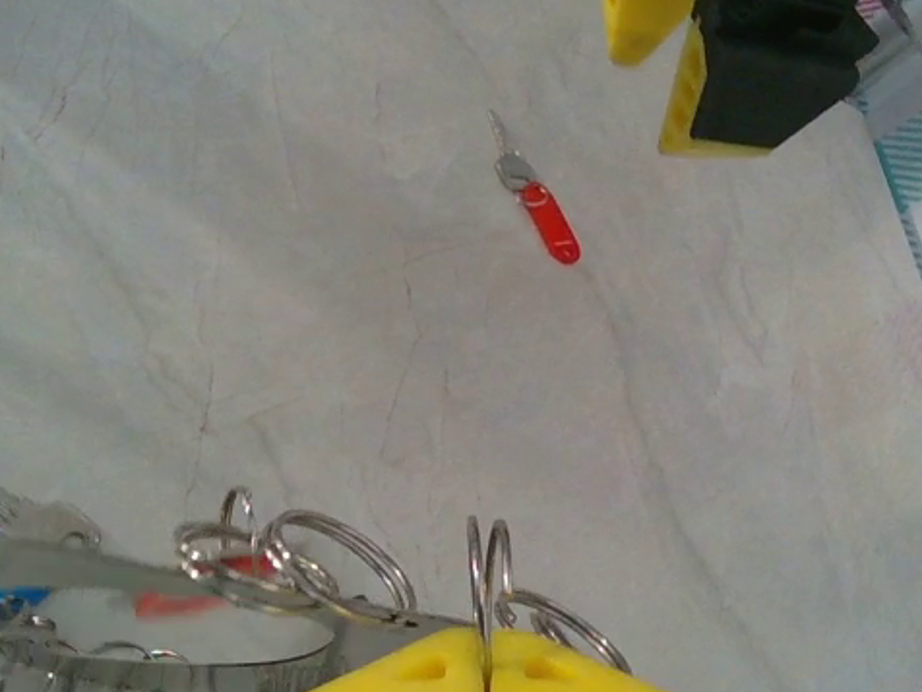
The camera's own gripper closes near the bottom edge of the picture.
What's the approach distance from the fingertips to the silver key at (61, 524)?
Still 11.6 centimetres.
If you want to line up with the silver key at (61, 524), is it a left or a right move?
Left.
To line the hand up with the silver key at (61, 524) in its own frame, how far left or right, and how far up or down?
You'd move 12.6 centimetres to the left and 6.4 centimetres down.
